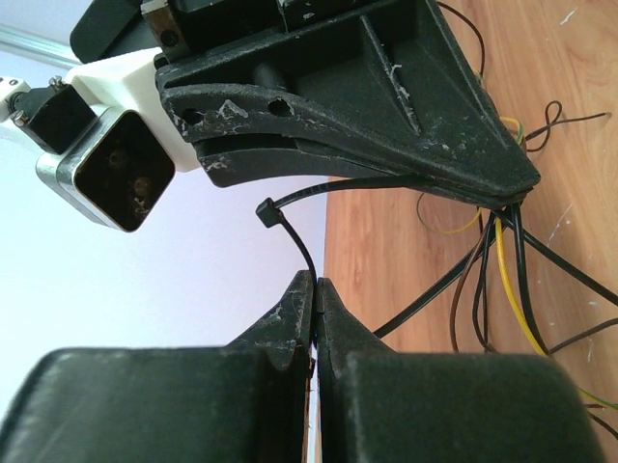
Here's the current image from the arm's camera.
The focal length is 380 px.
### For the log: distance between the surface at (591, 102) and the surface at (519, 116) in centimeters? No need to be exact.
6

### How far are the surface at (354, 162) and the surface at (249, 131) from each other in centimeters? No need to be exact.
4

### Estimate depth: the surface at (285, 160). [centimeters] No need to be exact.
15

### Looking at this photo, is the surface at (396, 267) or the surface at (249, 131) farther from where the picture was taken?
surface at (396, 267)

